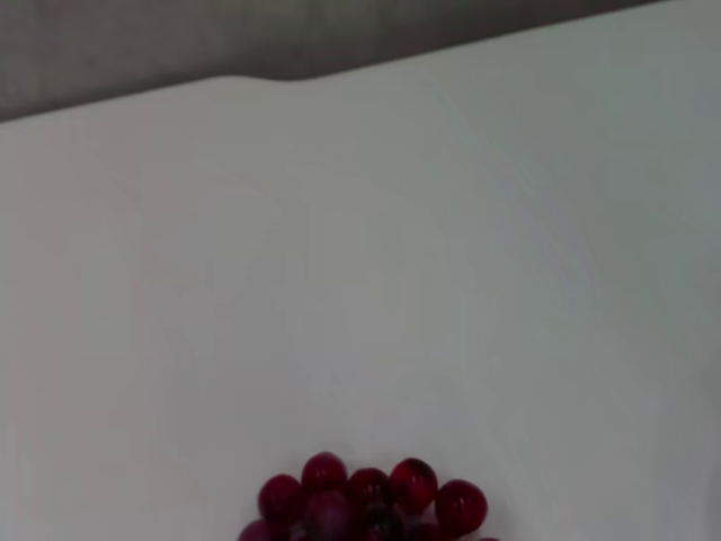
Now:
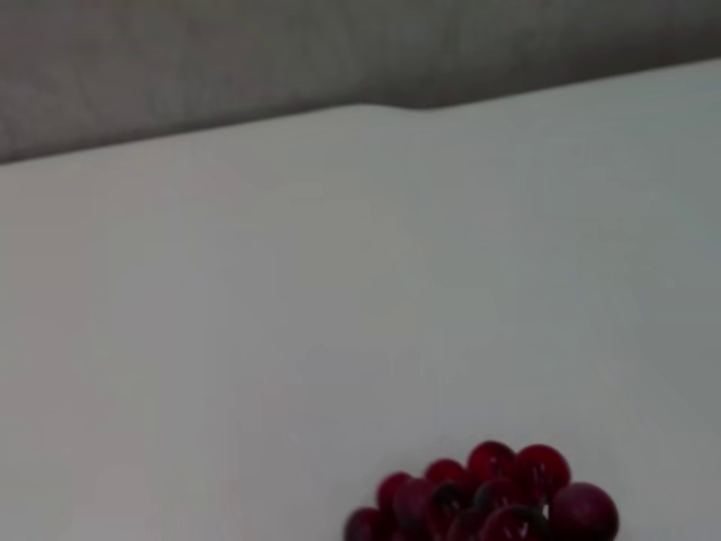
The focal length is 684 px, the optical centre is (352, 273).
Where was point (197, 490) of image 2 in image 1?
[71, 489]
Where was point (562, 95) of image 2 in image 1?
[431, 60]
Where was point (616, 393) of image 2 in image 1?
[472, 359]
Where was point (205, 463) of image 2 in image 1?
[78, 461]
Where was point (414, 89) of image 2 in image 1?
[286, 56]
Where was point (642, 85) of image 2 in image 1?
[507, 46]
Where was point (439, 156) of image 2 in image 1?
[312, 127]
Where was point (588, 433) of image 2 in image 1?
[445, 399]
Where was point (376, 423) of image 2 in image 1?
[248, 406]
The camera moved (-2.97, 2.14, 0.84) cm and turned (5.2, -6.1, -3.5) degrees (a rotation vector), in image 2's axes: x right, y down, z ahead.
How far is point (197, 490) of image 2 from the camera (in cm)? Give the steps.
Same point in image 1: (71, 489)
Lens distortion: small
With the camera's turn undone = (71, 489) rotated by (-5.2, 6.1, 3.5) degrees = (131, 534)
Shift in x = 131 - 197 = -66 px
Pixels from centre = 131 - 352 = -221 px
Depth = (focal length × move right - pixels from centre × move ahead) / shift = (684 × (-2.97) - (-221) × 0.84) / (-66) = (-2031.48 - (-185.64)) / (-66) = -1845.84 / (-66) = 28.0 cm
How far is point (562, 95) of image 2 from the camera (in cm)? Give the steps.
Same point in image 1: (431, 60)
Lens distortion: small
With the camera's turn undone = (431, 60) rotated by (-5.2, 6.1, 3.5) degrees = (514, 130)
Shift in x = 514 - 562 = -48 px
Pixels from centre = 514 - 352 = 162 px
Depth = (focal length × move right - pixels from centre × move ahead) / shift = (684 × (-2.97) - 162 × 0.84) / (-48) = (-2031.48 - 136.08) / (-48) = -2167.56 / (-48) = 45.2 cm
